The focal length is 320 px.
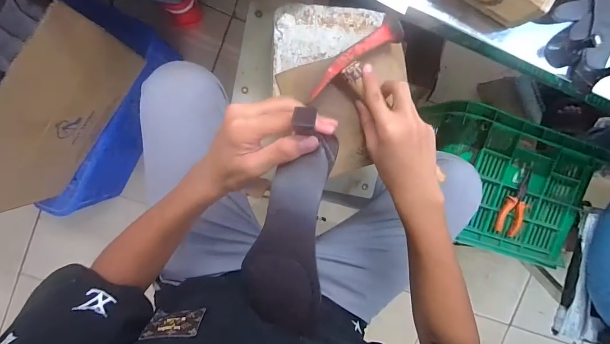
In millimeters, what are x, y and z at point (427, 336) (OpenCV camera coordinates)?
(163, 218, 427)

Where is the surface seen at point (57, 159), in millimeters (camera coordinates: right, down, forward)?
(-592, -31, 742)

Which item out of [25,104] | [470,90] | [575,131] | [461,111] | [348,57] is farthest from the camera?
[470,90]

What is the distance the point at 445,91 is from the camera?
137.1 centimetres

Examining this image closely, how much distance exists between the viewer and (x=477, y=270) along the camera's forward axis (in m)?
1.383

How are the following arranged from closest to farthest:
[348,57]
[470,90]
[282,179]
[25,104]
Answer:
[282,179], [348,57], [25,104], [470,90]

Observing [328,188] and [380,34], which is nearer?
[380,34]

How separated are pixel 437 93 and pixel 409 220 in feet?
3.866

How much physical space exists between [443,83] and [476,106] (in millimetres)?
730

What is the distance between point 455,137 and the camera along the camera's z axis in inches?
28.70

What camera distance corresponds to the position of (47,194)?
791 mm

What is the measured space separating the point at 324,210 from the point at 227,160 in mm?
1024

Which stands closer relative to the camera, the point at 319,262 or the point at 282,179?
the point at 282,179

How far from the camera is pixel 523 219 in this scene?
75.1 centimetres

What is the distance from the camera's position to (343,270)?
0.597 metres

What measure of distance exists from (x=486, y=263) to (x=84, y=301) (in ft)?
4.849

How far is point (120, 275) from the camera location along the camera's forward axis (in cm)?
36.4

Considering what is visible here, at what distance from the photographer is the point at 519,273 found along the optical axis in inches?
57.34

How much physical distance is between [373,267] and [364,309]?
0.082m

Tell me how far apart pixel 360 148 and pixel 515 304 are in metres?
1.512

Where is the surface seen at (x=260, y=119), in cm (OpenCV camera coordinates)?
(-3.9, -4.6, 27.6)

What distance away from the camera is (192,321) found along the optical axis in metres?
0.303

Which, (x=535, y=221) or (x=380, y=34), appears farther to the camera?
(x=535, y=221)
